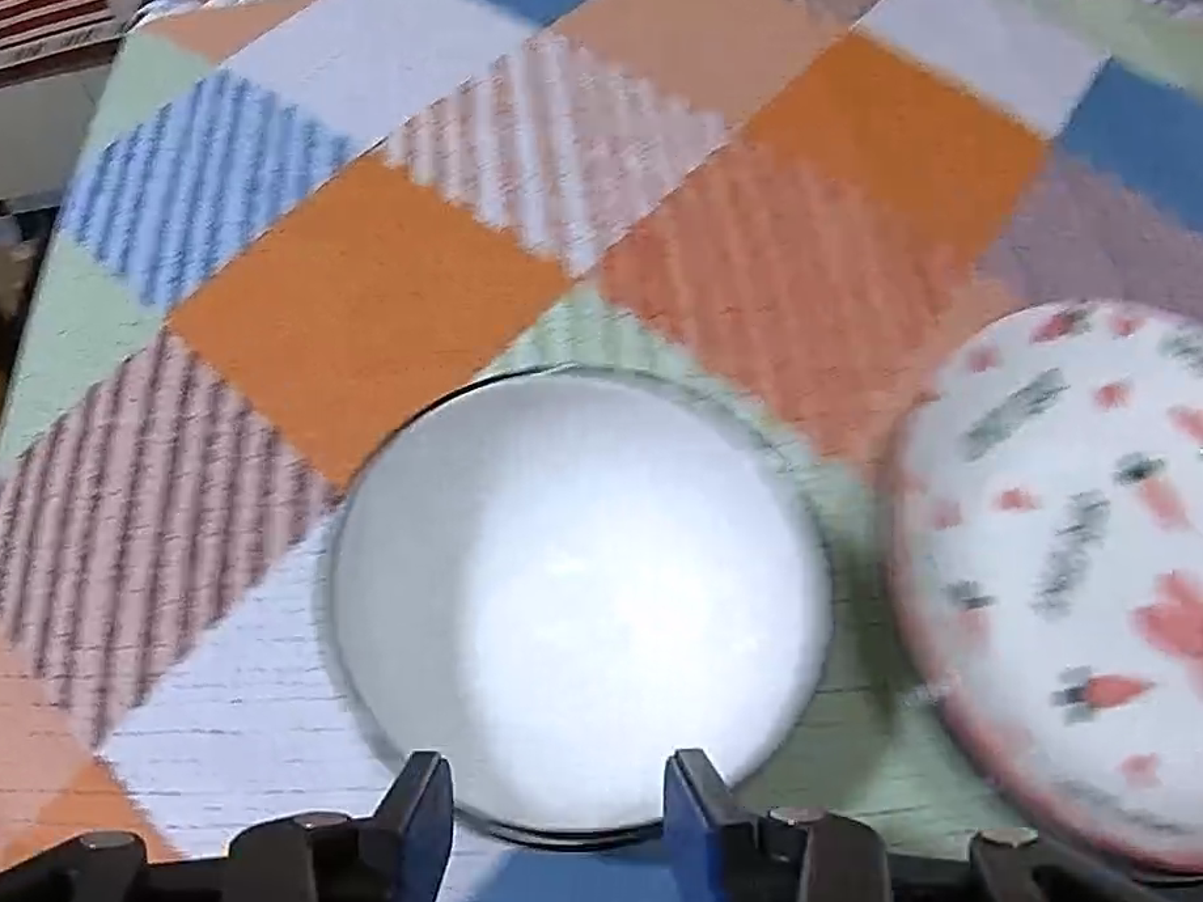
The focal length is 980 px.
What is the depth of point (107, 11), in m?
1.118
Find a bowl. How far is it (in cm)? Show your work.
Position in the image: (575, 574)
Opposite edges: (367, 724), (783, 474)
Size in the image = sqrt((783 - 367)^2 + (724 - 474)^2) = 485 px
Actual size ≈ 11.5 cm
Depth = focal length * actual size / size in the image = 980 * 11.5 / 485 = 23.2 cm
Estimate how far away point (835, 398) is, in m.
0.343
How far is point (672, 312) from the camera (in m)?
0.362
